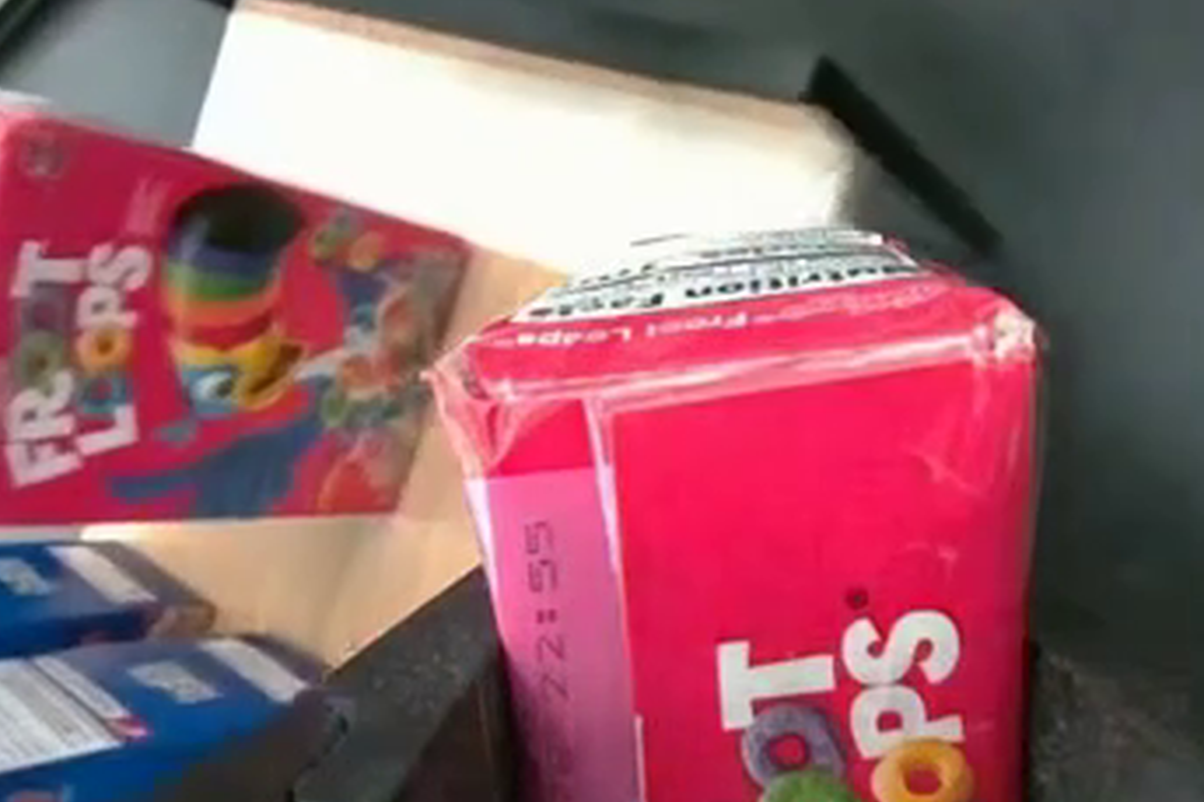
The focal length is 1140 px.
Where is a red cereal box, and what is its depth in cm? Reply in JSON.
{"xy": [127, 334], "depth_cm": 21.0}
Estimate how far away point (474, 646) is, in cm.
8.2
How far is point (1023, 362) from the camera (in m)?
0.08
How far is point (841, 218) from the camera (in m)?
0.24
